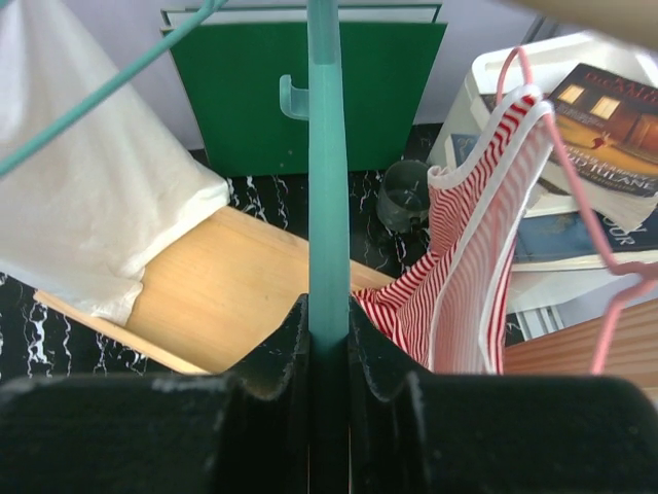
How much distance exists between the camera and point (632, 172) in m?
0.342

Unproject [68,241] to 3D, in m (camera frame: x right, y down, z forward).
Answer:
(-0.310, -0.012, 0.467)

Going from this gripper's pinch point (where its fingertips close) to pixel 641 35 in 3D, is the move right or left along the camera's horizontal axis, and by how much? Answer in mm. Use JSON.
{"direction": "right", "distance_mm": 57}

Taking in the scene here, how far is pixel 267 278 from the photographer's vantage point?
61.6 centimetres

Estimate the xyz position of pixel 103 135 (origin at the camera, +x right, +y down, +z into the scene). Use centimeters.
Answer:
(-24.2, -12.2, 41.9)

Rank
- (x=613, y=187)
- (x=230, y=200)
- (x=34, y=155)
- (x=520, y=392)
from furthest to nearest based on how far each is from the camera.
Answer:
(x=230, y=200), (x=34, y=155), (x=613, y=187), (x=520, y=392)

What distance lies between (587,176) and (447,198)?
0.116 meters

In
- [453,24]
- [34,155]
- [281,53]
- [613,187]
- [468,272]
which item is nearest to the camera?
[468,272]

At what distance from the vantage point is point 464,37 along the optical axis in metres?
0.572

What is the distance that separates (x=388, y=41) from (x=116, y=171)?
1.147ft

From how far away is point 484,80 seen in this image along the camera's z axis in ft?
1.529

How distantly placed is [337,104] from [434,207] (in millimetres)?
299

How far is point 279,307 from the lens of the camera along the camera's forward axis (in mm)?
601

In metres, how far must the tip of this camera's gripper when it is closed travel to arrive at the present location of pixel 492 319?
0.136

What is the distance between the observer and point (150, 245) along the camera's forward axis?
23.37 inches

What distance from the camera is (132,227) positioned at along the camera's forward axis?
54.9 cm

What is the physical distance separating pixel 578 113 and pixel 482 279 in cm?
25.2

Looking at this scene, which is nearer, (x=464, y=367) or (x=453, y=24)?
(x=464, y=367)

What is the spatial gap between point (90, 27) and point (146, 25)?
2.51 inches

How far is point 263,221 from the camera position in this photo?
0.603 meters

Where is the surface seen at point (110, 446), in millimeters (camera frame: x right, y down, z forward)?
(-17, 15, 30)

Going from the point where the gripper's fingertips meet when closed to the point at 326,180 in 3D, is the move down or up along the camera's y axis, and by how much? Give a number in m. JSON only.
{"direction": "up", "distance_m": 0.039}

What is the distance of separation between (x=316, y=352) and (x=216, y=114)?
0.516m

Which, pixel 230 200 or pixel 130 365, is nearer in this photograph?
pixel 130 365

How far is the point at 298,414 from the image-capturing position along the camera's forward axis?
3.13 inches

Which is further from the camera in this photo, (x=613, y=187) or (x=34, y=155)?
(x=34, y=155)

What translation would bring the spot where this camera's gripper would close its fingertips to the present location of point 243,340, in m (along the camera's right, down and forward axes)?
(-0.128, 0.108, 0.431)
